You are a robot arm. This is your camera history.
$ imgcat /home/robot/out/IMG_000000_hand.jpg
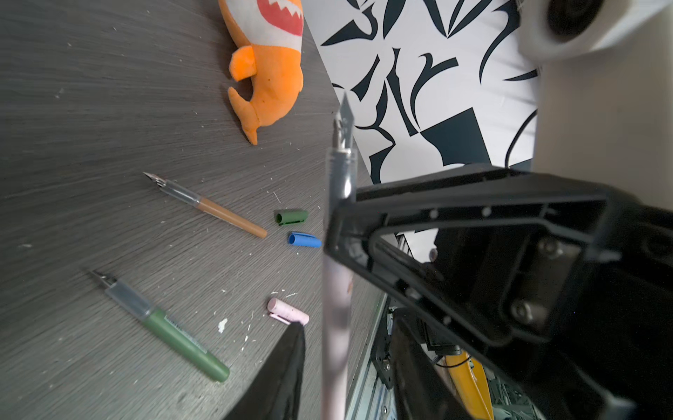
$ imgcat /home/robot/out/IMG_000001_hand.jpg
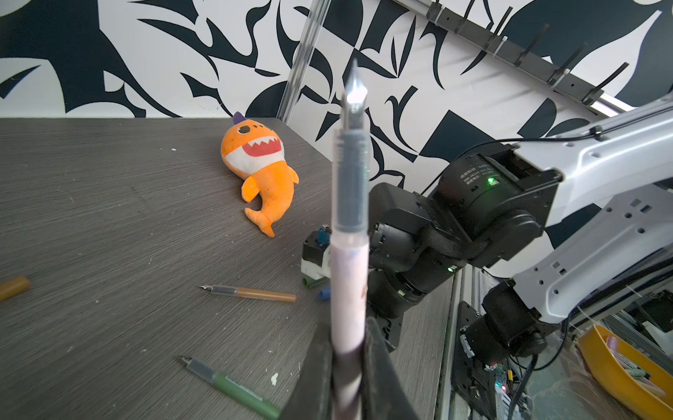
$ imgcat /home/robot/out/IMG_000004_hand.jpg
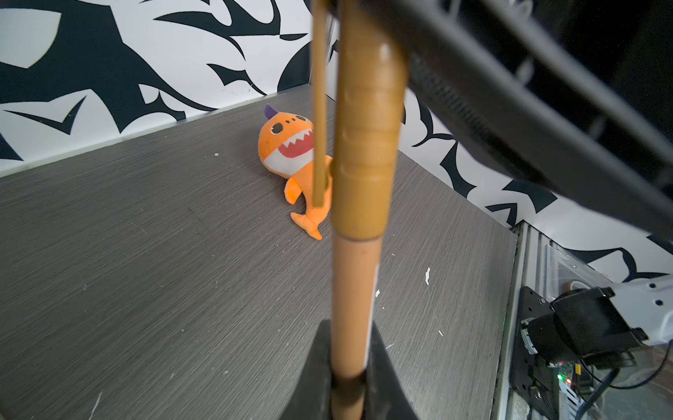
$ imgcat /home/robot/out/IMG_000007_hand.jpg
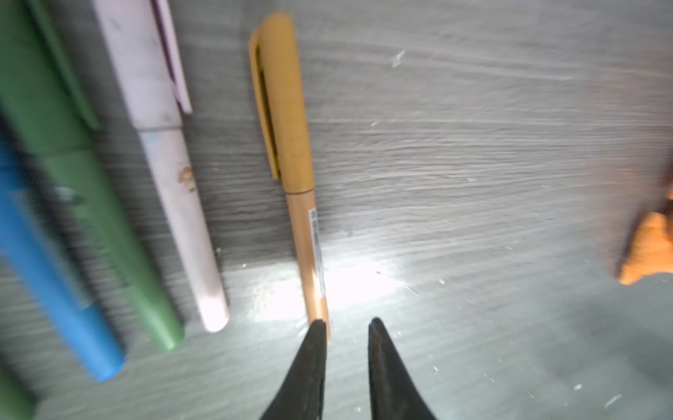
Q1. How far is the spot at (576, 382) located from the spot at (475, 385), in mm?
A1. 164

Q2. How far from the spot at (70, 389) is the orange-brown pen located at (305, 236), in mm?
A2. 115

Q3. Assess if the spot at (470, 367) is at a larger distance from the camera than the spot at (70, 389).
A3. yes

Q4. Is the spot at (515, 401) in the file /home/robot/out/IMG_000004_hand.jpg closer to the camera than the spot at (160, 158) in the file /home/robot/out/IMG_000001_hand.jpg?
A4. yes

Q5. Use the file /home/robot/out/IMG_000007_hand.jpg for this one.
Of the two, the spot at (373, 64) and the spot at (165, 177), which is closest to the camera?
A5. spot at (165, 177)

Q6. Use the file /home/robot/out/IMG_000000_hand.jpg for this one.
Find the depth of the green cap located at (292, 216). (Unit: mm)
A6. 316

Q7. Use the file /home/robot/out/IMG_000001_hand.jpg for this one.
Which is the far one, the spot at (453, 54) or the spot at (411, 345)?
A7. spot at (453, 54)

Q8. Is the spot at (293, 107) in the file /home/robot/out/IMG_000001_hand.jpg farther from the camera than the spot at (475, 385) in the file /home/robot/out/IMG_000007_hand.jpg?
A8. yes

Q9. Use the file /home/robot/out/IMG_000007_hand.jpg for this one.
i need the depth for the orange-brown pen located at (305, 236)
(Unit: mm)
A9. 103

